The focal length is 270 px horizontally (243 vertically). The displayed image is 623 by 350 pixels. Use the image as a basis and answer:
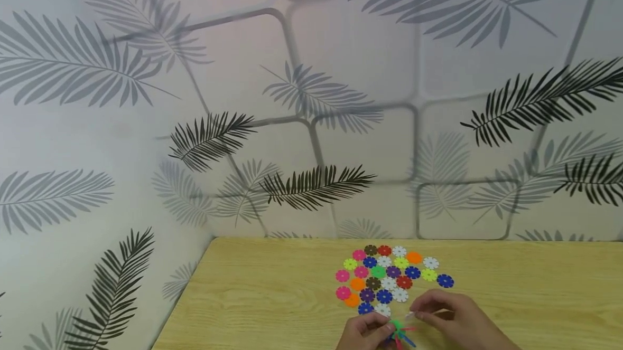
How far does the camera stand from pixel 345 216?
68.5cm

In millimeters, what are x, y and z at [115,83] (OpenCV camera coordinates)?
(-362, -188, 494)

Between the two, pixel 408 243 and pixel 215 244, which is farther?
pixel 215 244

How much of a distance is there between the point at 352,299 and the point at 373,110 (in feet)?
1.429

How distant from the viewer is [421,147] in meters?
0.527

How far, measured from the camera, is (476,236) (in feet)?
2.132

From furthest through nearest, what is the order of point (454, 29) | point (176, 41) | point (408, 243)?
point (408, 243) → point (176, 41) → point (454, 29)

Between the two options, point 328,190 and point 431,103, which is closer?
point 431,103

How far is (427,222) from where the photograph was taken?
0.651m

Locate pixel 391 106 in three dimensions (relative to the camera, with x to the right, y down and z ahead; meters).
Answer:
(0.140, -0.134, 0.481)

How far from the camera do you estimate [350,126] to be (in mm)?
514

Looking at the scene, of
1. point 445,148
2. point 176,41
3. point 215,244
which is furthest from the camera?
point 215,244

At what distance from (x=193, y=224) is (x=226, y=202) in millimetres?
128

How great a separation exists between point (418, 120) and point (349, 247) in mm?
389

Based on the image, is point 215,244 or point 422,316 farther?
point 215,244

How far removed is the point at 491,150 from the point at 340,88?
0.304 metres

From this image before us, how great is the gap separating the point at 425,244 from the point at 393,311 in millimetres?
196

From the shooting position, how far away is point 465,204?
0.594 m

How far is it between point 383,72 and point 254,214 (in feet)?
1.631

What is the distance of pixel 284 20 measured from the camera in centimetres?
40.9

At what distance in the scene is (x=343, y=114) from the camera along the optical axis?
0.495 meters

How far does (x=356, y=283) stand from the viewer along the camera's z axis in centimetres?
62.0

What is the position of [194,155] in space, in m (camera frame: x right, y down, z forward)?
(-0.264, -0.050, 0.606)
